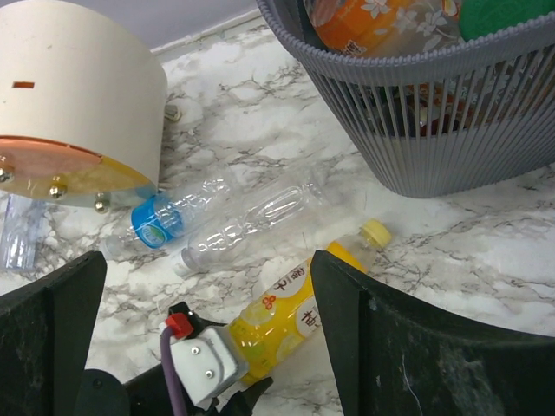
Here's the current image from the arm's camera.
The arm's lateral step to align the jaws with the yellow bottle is 6.1 cm to the right.
